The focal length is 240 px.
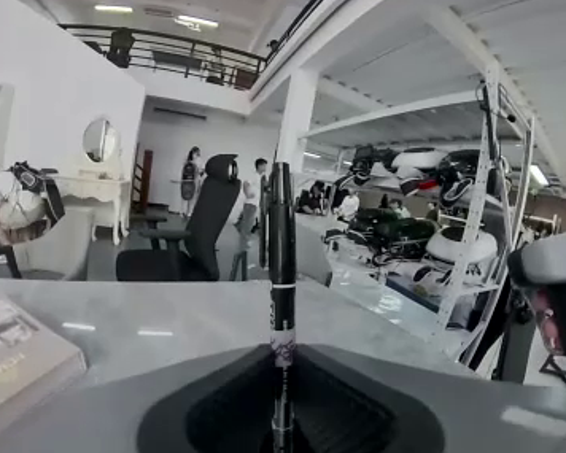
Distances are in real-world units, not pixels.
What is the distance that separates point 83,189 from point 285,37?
13.401 ft

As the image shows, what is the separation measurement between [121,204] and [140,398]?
128.39 inches

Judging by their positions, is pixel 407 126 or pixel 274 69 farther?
pixel 274 69

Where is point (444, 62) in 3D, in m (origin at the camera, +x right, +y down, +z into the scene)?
(1.715, -1.750, 1.986)

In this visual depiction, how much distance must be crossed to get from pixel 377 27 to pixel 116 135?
326.1 cm

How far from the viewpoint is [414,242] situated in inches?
49.44

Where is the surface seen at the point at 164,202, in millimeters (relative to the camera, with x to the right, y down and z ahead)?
(-2741, -559, 5224)

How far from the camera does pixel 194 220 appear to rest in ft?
5.044

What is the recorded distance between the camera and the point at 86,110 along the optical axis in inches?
99.48

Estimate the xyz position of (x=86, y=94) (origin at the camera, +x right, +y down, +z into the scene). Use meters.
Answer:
(-2.656, -1.803, 2.476)

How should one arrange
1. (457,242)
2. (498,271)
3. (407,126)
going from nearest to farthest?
(457,242), (498,271), (407,126)

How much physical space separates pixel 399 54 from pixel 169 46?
456.8 cm

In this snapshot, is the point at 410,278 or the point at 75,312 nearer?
the point at 75,312

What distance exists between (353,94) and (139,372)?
12.899 feet

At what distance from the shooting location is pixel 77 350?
0.231 m

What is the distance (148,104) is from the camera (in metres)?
4.630

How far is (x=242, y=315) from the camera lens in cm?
48.4

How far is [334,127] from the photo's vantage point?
189.8cm

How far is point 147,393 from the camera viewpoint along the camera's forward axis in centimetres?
24.3

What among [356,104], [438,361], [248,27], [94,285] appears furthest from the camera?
[248,27]

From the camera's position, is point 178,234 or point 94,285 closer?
point 94,285

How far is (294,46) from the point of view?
2.484 meters

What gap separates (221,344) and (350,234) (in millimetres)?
1281
